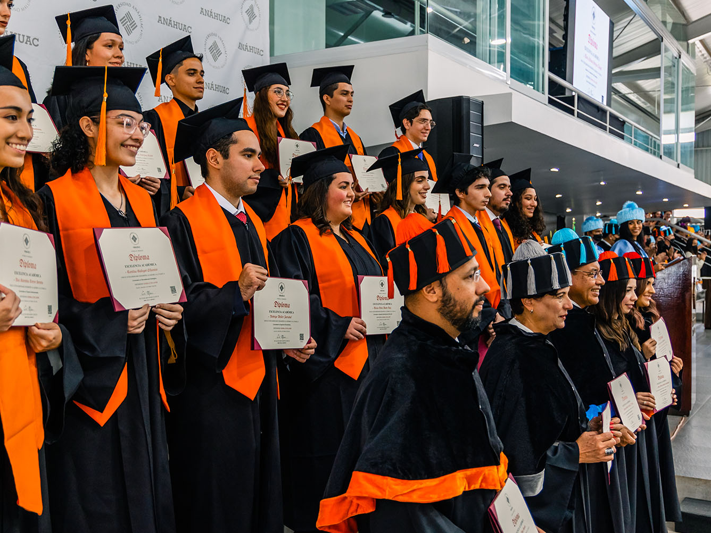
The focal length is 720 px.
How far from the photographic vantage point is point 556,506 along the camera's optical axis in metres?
2.42

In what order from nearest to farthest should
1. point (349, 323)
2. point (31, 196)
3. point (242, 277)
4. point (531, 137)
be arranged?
point (31, 196) < point (242, 277) < point (349, 323) < point (531, 137)

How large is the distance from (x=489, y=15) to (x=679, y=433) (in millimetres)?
4461

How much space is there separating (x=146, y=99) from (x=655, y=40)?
14892mm

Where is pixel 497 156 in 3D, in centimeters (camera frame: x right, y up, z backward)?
(184, 144, -951)

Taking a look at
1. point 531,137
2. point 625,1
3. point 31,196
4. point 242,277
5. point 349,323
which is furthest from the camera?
point 625,1

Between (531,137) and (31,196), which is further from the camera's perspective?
(531,137)

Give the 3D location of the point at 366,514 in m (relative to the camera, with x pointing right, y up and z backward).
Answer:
(0.03, -0.65, -1.88)

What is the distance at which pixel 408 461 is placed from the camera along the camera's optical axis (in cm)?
179

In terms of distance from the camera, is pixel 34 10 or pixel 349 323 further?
pixel 34 10

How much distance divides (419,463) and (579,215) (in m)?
20.6

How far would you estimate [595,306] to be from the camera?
3.65 m

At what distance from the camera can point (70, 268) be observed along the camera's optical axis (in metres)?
2.42

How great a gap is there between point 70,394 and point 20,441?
198 millimetres

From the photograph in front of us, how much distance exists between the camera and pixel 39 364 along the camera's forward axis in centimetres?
204

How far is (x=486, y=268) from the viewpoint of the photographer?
4427 mm

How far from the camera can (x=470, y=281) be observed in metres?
2.07

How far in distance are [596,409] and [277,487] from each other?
145 cm

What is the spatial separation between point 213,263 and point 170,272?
530 millimetres

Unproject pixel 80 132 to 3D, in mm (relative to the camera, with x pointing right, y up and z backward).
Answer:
(-1000, 486, -2565)

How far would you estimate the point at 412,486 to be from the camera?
176 centimetres

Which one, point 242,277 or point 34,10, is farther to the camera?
point 34,10

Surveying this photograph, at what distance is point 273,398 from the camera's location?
3.06 meters
